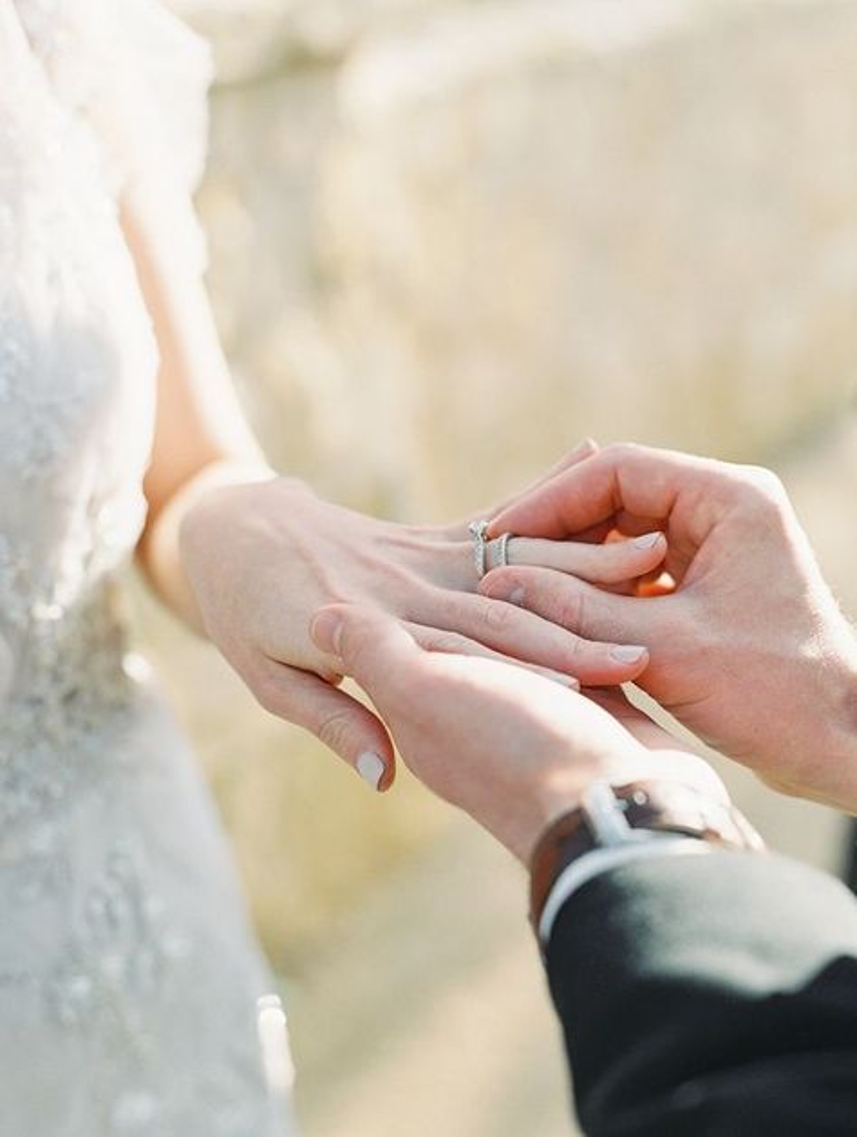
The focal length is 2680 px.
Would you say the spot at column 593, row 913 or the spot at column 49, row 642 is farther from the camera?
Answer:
The spot at column 49, row 642
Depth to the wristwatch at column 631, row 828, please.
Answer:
863 millimetres
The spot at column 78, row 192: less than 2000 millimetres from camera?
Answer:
Yes
